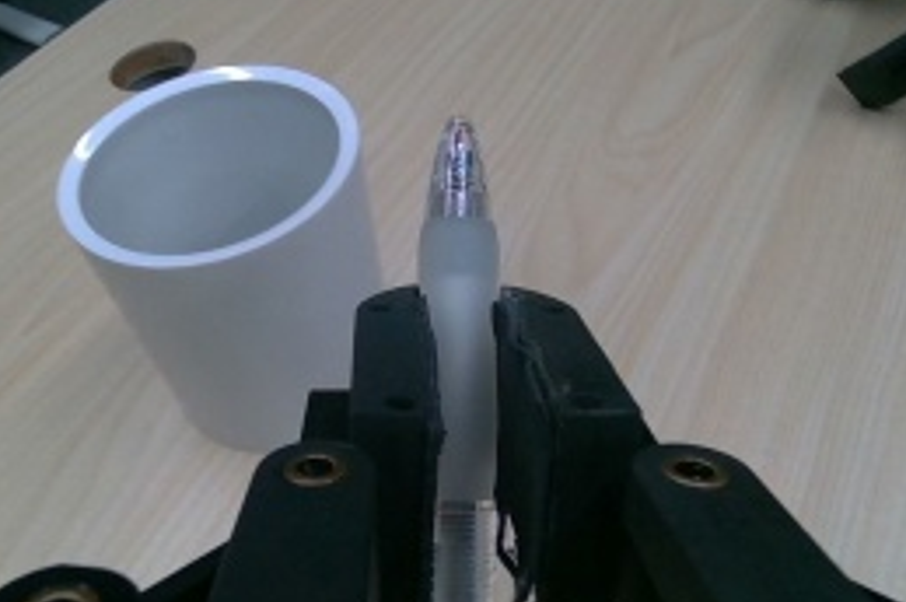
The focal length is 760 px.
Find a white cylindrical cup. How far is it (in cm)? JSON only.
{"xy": [222, 253], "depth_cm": 19.1}
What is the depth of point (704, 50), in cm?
37.4
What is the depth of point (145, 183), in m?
0.246
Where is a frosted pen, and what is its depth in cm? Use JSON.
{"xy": [456, 316], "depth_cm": 11.4}
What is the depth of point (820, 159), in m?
0.318
